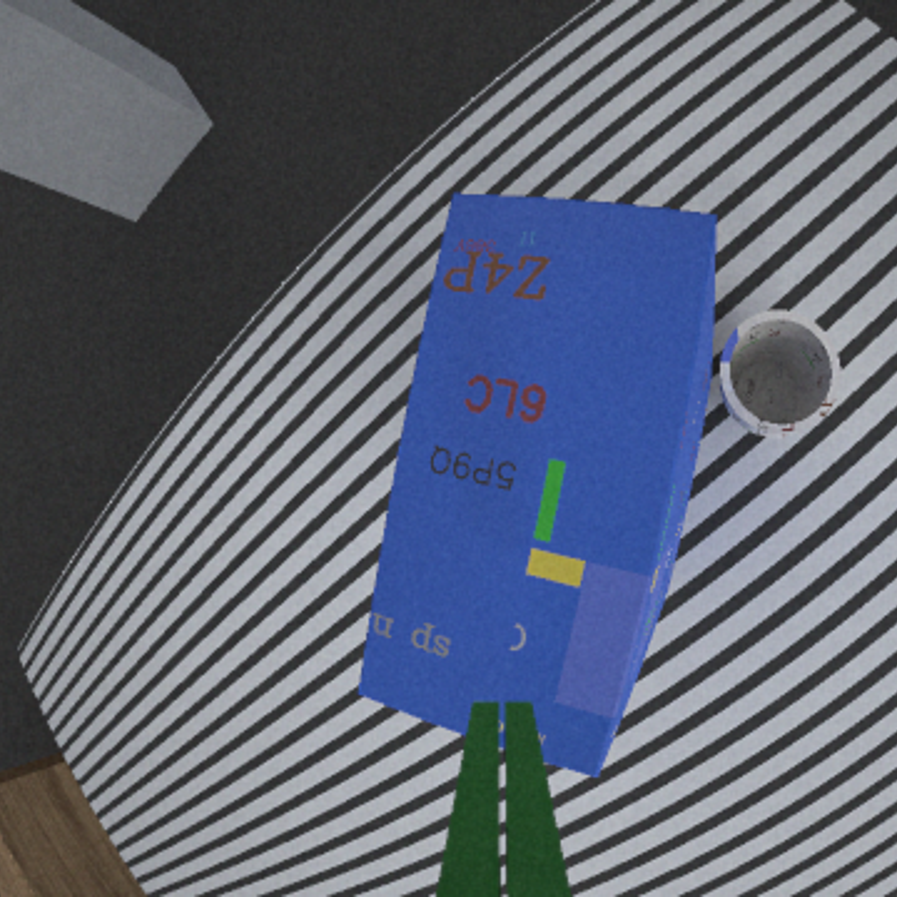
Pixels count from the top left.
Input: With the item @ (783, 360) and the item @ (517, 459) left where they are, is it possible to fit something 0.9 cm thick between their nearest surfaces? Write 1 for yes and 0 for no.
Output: 0
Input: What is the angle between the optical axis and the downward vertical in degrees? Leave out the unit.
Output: 24
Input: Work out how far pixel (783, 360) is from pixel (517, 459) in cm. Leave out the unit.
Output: 25.6
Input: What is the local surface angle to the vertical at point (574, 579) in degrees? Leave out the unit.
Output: 90
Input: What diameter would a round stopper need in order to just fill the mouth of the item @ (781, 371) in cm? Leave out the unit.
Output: 5.0
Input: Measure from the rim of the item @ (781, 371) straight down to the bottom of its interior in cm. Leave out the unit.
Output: 8.0
